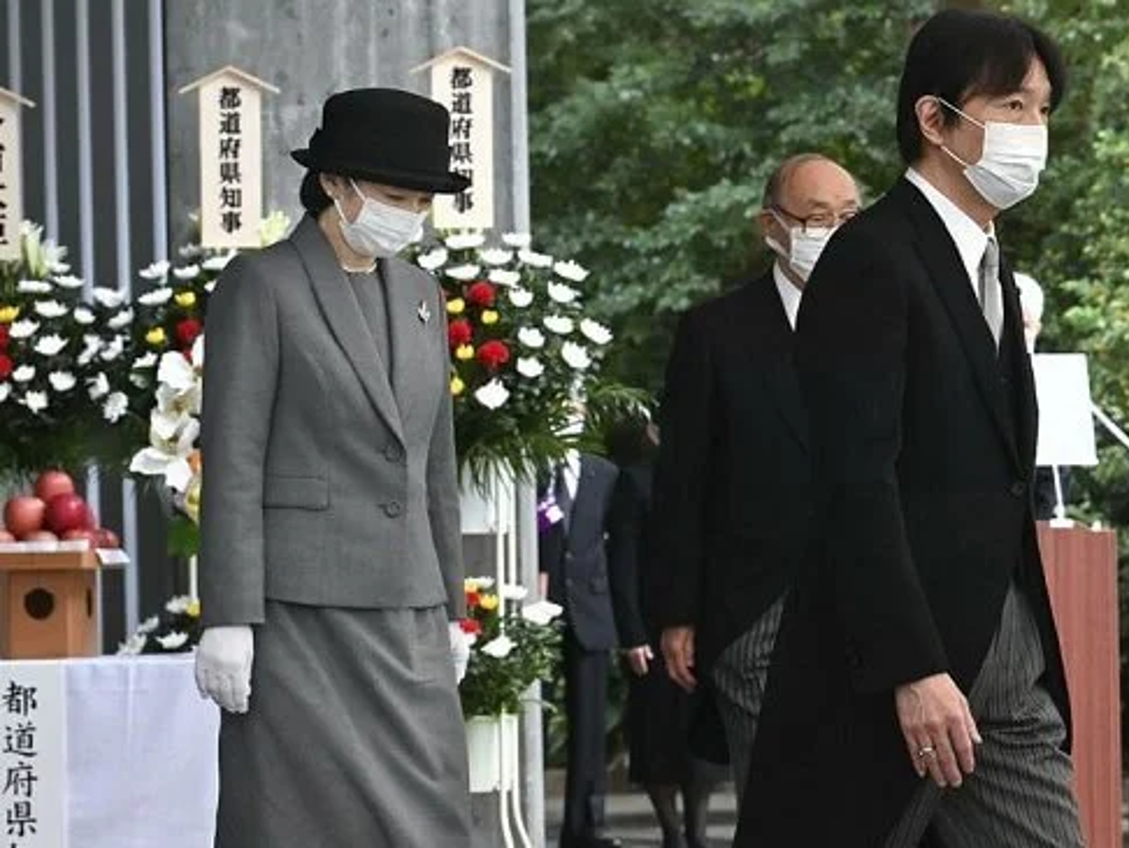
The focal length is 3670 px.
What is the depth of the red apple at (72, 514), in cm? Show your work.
Edges: (44, 518), (94, 518)
True size ~ 13.4 cm
Size in the image = 94 - 44 = 50 px
Distance from the camera = focal length * true size / size in the image = 3670 * 13.4 / 50 = 983.6 cm
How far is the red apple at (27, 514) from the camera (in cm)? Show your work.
Edges: (23, 495), (23, 539)
True size ~ 11.7 cm
Size in the image = 539 - 495 = 44 px
Distance from the camera = focal length * true size / size in the image = 3670 * 11.7 / 44 = 975.9 cm
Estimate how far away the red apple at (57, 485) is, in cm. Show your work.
Edges: (33, 492), (73, 479)
True size ~ 11.3 cm
Size in the image = sqrt((73 - 33)**2 + (492 - 479)**2) = 42 px
Distance from the camera = focal length * true size / size in the image = 3670 * 11.3 / 42 = 987.4 cm
